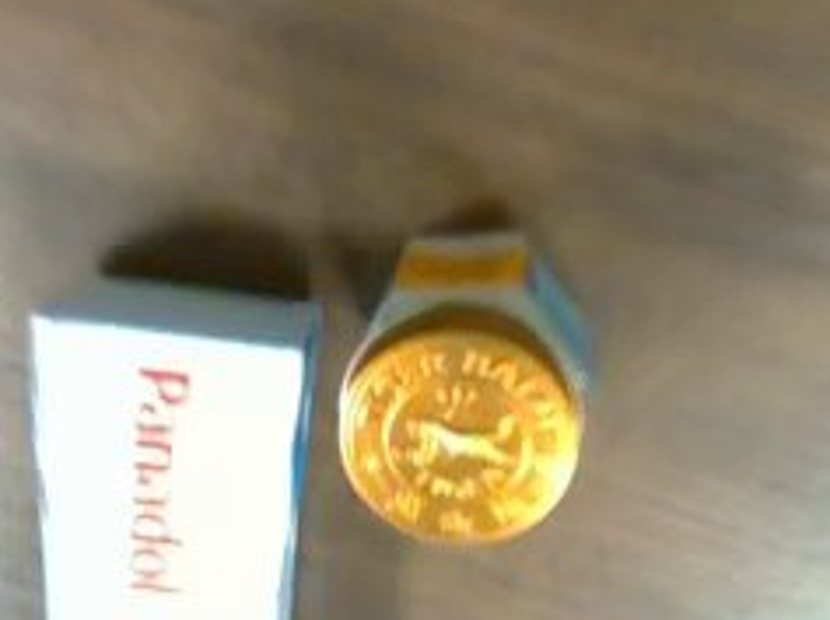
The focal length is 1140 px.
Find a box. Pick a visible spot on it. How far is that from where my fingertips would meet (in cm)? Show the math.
Where the fingertips would meet: pixel (500, 608), depth ≈ 9.5 cm
Box: pixel (169, 362), depth ≈ 20.6 cm
Ahead = object depth − fingertip depth = 20.6 − 9.5 = 11.1 cm
Right of the fingertips ≈ -6.1 cm
Down from the fingertips ≈ -0.5 cm
Total distance = √(ahead² + right² + down²) = √(11.1² + (-6.1)² + (-0.5)²) = 12.7 cm
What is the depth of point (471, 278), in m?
0.199
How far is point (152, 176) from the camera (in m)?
0.227
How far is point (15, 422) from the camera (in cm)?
24.5
